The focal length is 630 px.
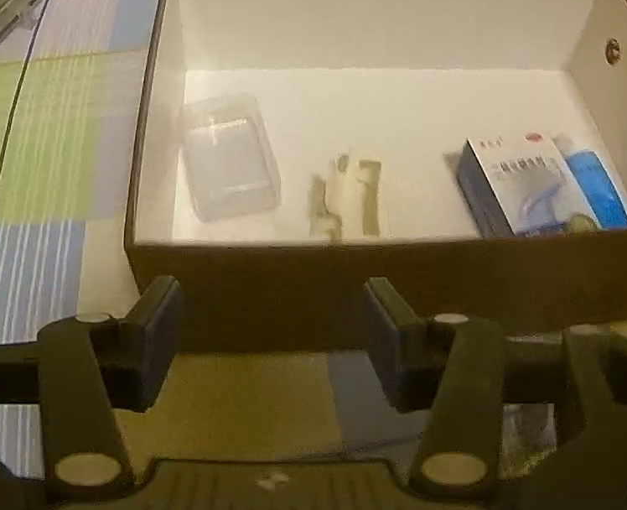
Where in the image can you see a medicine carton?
(517,184)

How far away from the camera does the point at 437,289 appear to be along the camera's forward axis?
11.81 inches

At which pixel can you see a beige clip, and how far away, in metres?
(349, 192), 0.419 metres

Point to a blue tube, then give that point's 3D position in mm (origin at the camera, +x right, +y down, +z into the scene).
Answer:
[597, 184], at (201, -43, 409)

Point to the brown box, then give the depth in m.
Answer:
(444, 270), 0.283 m

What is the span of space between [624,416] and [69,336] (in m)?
0.08

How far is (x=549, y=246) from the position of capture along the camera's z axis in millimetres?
273

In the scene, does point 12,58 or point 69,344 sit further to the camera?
point 12,58

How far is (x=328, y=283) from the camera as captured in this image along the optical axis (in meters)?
0.28

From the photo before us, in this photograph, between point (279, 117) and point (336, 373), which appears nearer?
point (336, 373)

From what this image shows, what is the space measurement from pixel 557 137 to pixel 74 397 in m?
0.46

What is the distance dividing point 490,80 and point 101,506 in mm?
495

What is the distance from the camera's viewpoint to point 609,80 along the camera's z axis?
1.458 feet

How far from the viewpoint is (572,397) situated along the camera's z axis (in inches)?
3.28

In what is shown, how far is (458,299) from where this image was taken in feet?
1.02

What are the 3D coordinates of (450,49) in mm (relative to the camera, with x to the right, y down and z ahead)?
(112, -162, 477)

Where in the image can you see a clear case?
[228, 158]

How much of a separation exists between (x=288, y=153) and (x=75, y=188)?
151 millimetres

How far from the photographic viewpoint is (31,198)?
0.40m

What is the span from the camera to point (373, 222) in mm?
408

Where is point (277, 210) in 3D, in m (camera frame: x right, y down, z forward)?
(-0.024, -0.029, 0.411)

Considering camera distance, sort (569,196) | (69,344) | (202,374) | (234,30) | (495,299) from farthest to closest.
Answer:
(234,30) → (569,196) → (202,374) → (495,299) → (69,344)
